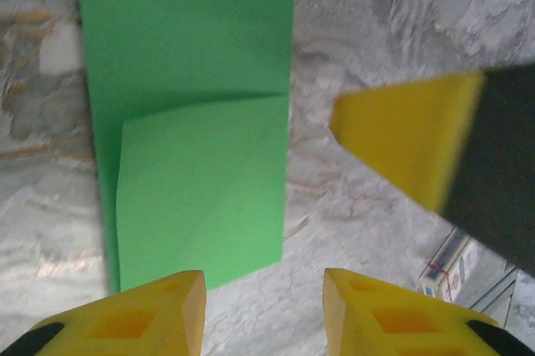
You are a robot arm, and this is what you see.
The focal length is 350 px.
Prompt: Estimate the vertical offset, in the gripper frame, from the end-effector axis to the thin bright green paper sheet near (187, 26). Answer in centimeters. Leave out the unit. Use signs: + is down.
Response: -6.0

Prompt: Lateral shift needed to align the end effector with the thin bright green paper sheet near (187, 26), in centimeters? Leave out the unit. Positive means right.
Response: -3.1

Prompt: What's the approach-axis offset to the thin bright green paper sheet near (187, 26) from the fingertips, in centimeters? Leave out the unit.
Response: 8.1

